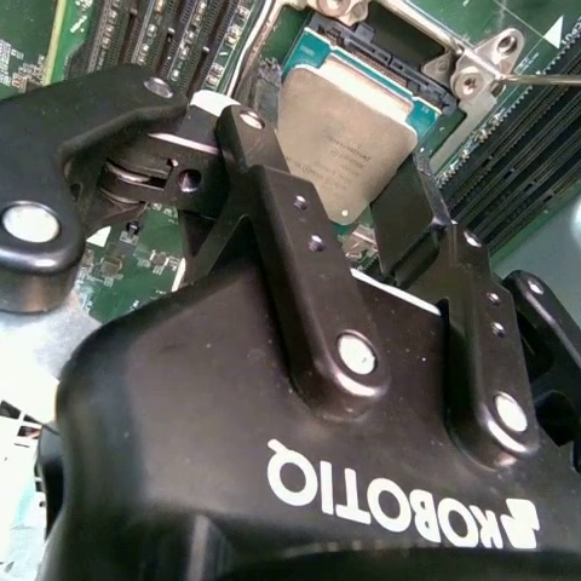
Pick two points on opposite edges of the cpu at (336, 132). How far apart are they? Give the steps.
Actual span ≈ 3.9 cm
Endpoints: (280, 95), (394, 170)
Apparent span = sqrt((394 - 280)^2 + (170 - 95)^2) = 136 px
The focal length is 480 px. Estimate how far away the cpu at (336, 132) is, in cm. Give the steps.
Depth = focal length * actual span / apparent span = 480 * 3.9 / 136 = 13.8 cm
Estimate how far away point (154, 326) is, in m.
0.058
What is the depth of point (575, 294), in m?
0.163
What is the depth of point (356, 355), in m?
0.062
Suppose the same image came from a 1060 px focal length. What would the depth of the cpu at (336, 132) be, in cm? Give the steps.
Depth = focal length * actual span / apparent span = 1060 * 3.9 / 136 = 30.4 cm
